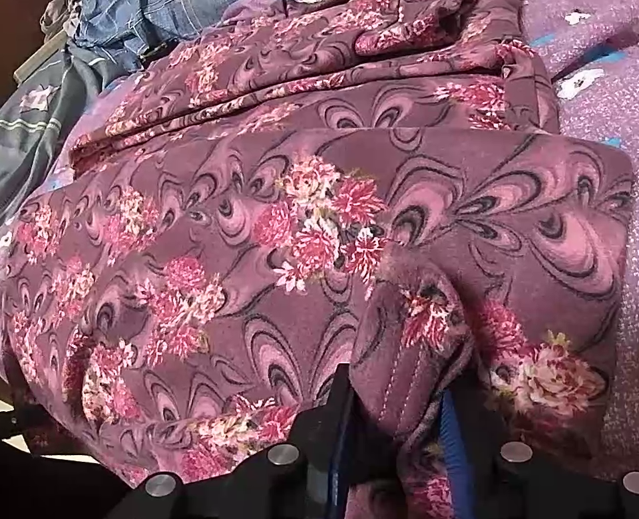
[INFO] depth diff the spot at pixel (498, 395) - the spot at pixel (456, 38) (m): -0.11
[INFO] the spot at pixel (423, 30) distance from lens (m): 0.21
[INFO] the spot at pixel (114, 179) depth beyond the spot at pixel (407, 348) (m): 0.15
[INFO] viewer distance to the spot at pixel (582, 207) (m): 0.11
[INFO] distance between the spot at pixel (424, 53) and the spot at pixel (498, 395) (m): 0.19
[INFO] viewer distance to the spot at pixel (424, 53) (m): 0.21
